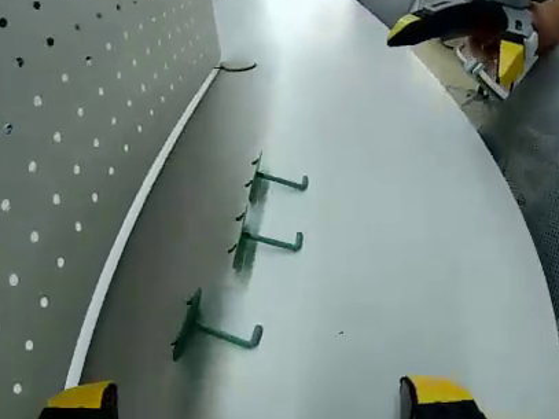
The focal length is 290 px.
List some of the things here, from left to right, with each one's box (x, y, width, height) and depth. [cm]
green pegboard hook: [172, 288, 92, 73], 16.5 cm
green pegboard hook: [228, 210, 76, 58], 19.8 cm
green pegboard hook: [244, 152, 65, 51], 22.6 cm

